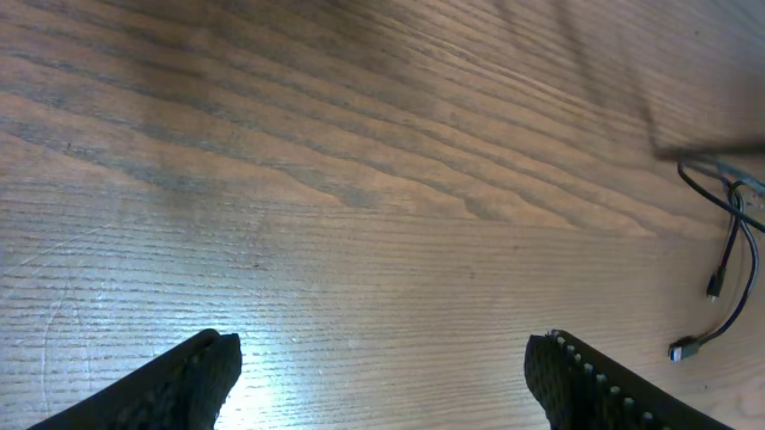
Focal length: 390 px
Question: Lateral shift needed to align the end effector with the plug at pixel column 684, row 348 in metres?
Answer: 0.293 m right

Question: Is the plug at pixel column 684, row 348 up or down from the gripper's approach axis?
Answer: down

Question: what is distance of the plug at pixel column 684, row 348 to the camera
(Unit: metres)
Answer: 0.376 m

